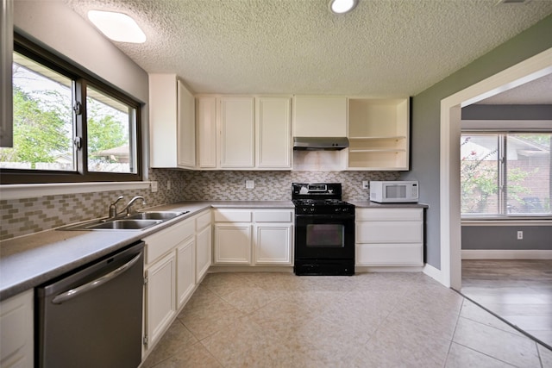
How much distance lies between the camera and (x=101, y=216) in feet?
5.39

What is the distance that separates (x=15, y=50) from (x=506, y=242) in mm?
5488

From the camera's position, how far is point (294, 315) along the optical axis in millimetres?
1798

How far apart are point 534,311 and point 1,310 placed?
3.38 metres

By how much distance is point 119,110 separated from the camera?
6.61 feet

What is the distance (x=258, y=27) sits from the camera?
60.5 inches

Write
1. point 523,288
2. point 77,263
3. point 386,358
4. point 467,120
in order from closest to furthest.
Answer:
point 77,263
point 386,358
point 523,288
point 467,120

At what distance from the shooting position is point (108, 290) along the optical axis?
980 millimetres

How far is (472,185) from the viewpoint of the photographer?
3.17 m

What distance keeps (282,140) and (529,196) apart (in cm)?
379

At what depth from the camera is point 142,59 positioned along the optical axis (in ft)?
6.52

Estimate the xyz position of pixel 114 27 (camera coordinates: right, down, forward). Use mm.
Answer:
(-1133, -1100, 1453)

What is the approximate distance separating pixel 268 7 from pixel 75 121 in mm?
1598

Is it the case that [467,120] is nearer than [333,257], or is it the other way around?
[333,257]

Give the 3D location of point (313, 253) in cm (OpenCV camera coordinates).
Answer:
(46, 86, 256)

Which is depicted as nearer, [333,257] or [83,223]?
[83,223]

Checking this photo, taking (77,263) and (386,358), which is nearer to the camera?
(77,263)

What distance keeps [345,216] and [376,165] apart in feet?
3.73

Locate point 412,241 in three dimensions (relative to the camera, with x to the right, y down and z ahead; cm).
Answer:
(172, 73, 262)

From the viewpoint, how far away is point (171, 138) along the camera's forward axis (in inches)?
90.0

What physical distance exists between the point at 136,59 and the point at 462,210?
466cm

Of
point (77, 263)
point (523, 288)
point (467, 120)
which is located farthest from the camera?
point (467, 120)

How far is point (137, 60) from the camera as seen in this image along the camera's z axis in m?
2.00
